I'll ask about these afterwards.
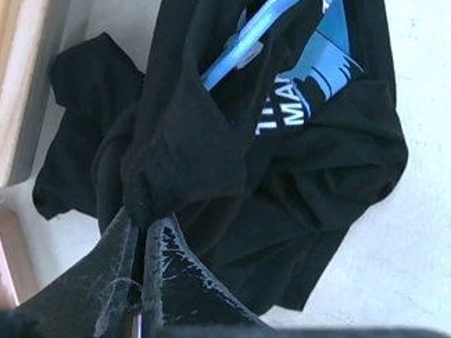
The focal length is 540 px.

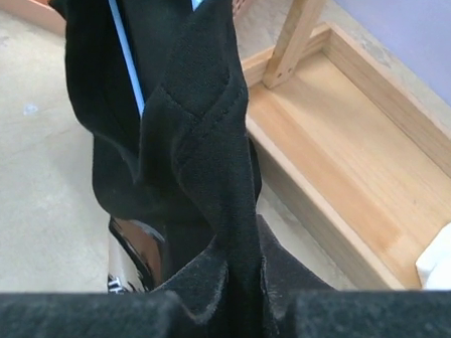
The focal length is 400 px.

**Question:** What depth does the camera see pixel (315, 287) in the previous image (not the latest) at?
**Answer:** 37.3 cm.

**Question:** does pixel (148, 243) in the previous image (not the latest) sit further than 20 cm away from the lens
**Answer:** Nope.

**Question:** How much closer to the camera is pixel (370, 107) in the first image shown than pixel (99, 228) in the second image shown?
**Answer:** 12.3 cm.

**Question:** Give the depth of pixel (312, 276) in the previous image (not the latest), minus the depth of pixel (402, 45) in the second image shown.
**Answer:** -26.9 cm.

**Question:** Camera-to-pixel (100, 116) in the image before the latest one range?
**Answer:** 30.5 cm.

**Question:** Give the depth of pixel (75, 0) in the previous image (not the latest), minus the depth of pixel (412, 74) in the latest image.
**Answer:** -28.8 cm.

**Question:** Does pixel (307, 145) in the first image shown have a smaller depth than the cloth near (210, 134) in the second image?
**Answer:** Nope.

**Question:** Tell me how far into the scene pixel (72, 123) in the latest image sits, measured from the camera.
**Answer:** 49.4 cm.

